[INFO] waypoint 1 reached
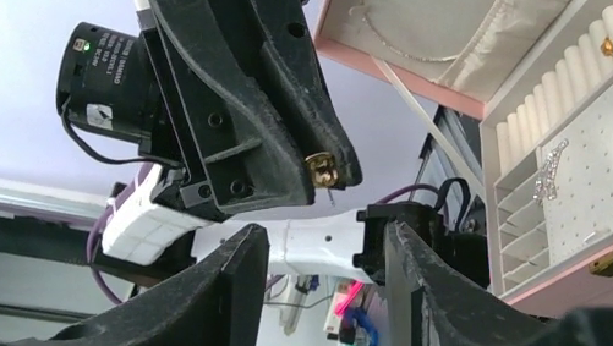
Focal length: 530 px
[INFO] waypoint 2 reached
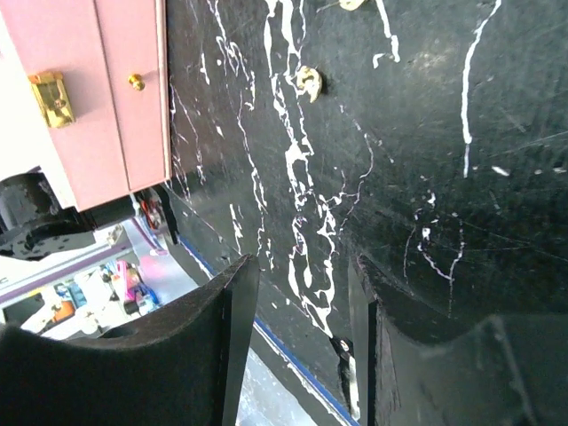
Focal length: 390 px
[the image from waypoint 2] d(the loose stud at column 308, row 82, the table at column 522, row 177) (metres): 0.081
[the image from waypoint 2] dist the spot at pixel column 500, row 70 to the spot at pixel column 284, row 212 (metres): 0.132
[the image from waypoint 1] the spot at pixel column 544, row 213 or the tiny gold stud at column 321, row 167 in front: tiny gold stud at column 321, row 167
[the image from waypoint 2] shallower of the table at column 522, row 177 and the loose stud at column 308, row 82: table
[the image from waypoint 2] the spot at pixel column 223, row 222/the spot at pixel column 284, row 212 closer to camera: spot at pixel column 284, row 212
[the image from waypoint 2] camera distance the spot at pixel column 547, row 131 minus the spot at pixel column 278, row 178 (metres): -0.114
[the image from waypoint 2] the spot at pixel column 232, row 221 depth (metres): 0.276
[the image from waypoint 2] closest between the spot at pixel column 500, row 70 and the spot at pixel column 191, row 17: spot at pixel column 500, row 70
